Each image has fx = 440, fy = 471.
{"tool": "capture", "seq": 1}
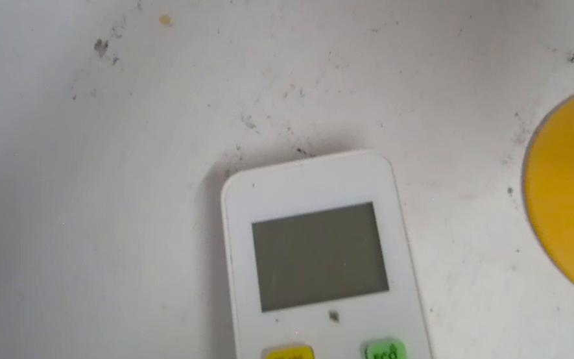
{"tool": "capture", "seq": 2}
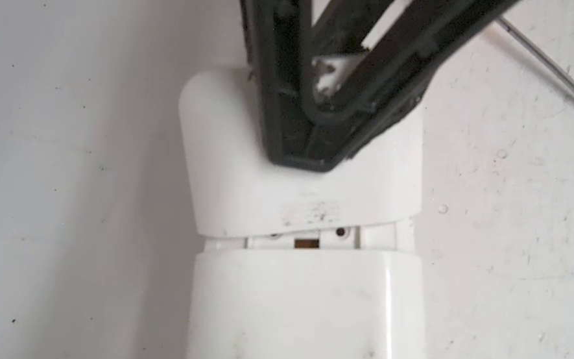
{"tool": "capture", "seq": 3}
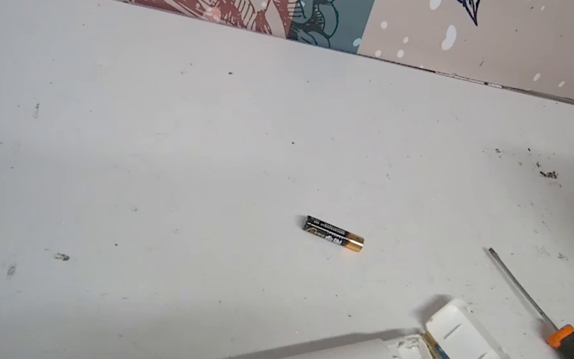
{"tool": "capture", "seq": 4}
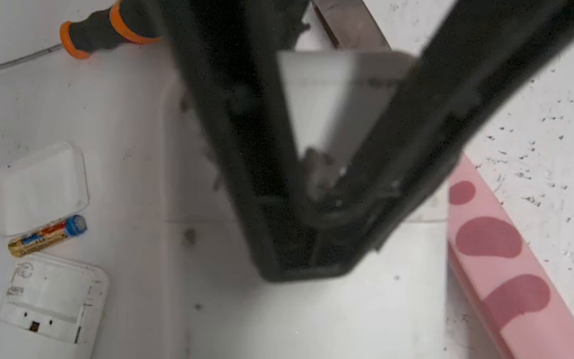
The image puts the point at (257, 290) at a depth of 79 millimetres.
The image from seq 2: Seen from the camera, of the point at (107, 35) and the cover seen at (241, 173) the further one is the point at (107, 35).
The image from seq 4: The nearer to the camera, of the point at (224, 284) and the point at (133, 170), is the point at (224, 284).
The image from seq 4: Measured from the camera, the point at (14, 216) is 252 millimetres away.
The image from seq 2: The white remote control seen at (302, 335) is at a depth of 88 millimetres.
